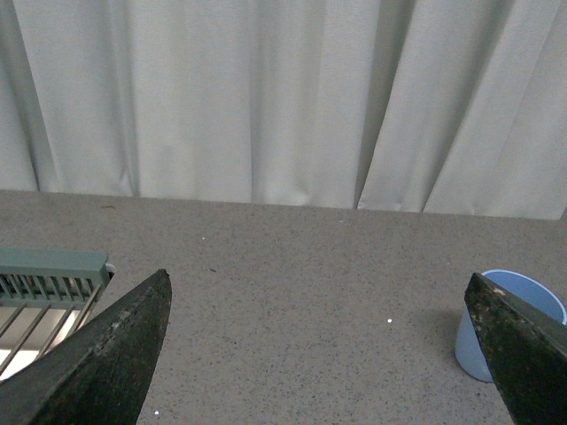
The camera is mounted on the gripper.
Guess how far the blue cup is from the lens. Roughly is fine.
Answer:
Roughly 37 cm from the viewpoint.
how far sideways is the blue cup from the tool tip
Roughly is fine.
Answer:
Best guess: 25 cm to the right.
